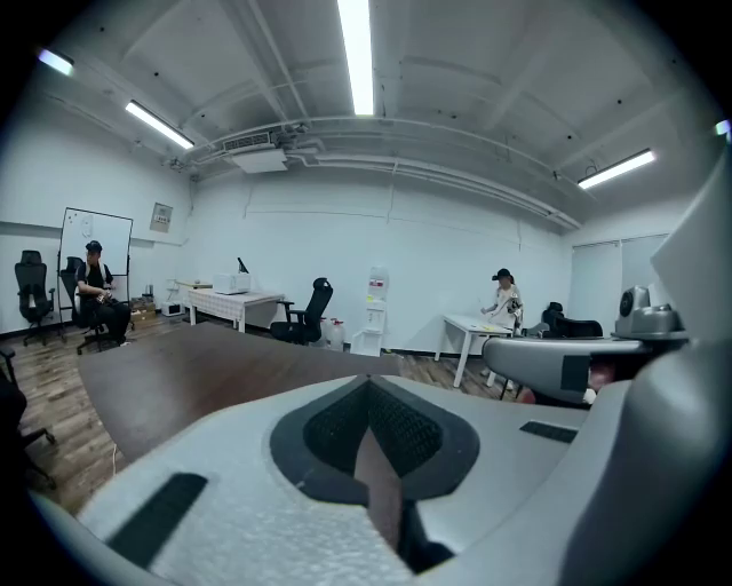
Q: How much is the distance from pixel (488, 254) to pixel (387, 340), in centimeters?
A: Around 219.1 cm.
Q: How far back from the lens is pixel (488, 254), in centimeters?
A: I'd estimate 248.8 cm.
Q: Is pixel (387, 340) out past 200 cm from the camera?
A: Yep
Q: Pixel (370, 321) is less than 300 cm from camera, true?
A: Yep
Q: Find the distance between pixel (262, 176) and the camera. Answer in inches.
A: 100.5 in.
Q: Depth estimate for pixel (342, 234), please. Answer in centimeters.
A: Somewhere near 255.6 cm.
